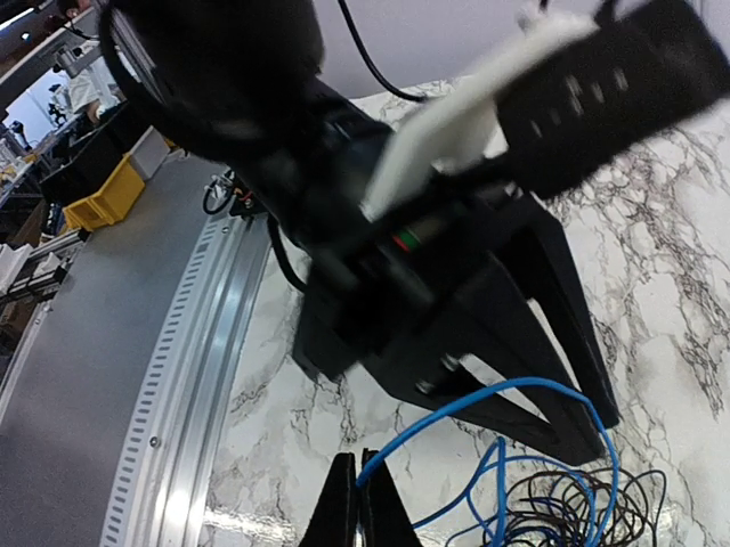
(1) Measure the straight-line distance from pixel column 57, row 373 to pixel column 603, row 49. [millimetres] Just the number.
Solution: 647
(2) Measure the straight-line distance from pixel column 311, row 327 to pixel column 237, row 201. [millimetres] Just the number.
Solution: 437
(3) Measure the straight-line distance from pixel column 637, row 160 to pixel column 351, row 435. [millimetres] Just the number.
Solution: 387
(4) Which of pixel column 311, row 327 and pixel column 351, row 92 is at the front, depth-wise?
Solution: pixel column 311, row 327
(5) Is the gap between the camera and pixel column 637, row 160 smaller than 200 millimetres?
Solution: Nope.
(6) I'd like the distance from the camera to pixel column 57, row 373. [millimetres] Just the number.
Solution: 446
